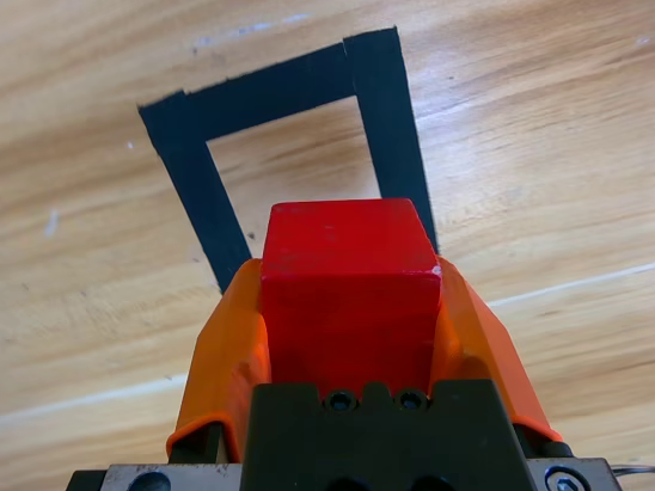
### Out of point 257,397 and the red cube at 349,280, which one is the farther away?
The red cube at 349,280, it's more distant.

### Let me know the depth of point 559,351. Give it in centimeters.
Roughly 24.2 centimeters from the viewpoint.

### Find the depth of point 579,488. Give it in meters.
Roughly 0.070 meters from the viewpoint.

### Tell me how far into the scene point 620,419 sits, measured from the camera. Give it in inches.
That's 10.4 inches.

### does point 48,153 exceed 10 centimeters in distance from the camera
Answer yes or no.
yes

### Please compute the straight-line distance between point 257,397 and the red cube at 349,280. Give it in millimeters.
About 36 millimeters, straight-line.

